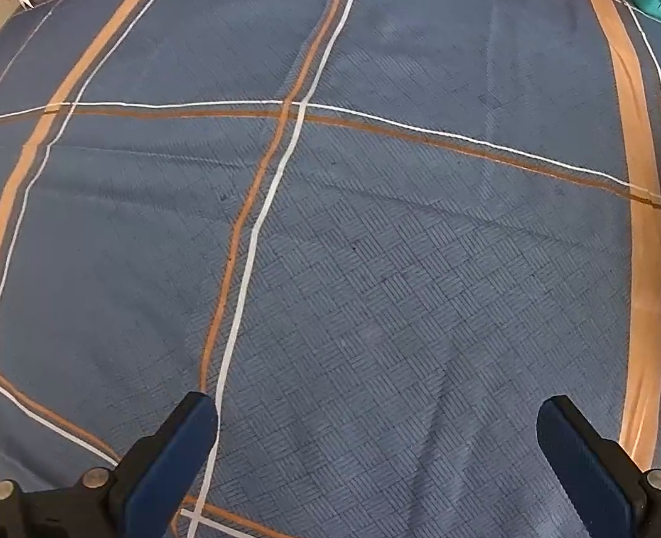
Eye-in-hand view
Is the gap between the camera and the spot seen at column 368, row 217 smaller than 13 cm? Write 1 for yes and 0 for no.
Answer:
0
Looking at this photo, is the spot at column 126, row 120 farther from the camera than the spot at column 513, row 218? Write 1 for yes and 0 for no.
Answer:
1
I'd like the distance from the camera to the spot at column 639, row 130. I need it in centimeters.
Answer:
17.5 cm
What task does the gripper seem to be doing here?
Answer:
Possibly handling or smoothing the cloth
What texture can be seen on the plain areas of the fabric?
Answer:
It has a fine basket-weave pattern made of small groups of parallel lines.
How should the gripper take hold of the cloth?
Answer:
Pinch a fold gently and lift slowly
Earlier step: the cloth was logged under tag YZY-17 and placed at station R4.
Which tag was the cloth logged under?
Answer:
YZY-17
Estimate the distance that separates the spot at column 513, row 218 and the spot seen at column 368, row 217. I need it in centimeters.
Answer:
7.1 cm
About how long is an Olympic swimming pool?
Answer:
50 metres
